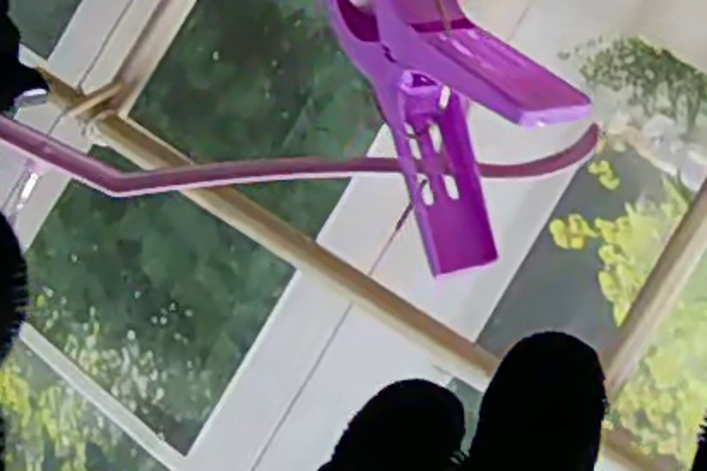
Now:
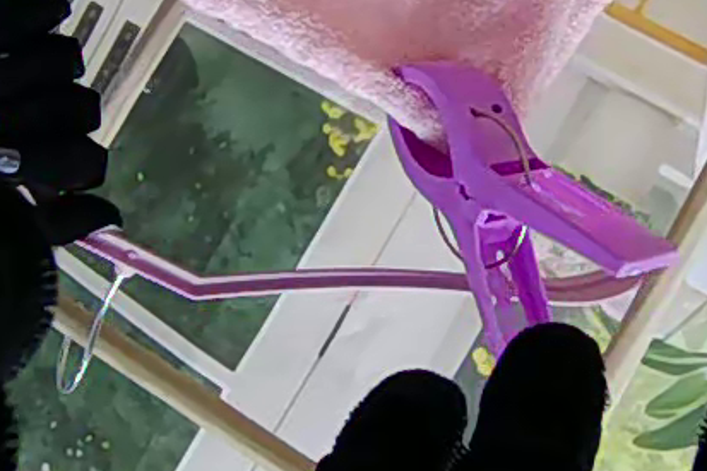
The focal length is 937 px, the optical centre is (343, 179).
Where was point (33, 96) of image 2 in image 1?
moved
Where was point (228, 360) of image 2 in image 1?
[303, 236]
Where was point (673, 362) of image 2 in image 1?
out of view
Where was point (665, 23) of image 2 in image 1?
out of view
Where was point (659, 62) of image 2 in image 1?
out of view
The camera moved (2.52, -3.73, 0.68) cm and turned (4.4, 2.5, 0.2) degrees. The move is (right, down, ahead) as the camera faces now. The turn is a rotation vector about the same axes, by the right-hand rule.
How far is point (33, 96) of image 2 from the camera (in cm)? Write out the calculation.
In image 1: it moved, so can't triangulate
Depth by eye ≈ 40.4 cm
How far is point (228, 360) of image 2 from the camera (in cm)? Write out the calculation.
In image 1: (303, 236)
Lens distortion: small
With the camera's turn undone = (303, 236) rotated by (-4.4, -2.5, -0.2) degrees = (262, 309)
Disparity in y = 309 - 360 = -51 px
Pixels from centre = 309 - 179 = 130 px
Depth = (focal length × move down - pixels from centre × move ahead) / disparity = (937 × (-3.73) - 130 × 0.68) / (-51) = (-3495.01 - 88.4) / (-51) = -3583.41 / (-51) = 70.3 cm
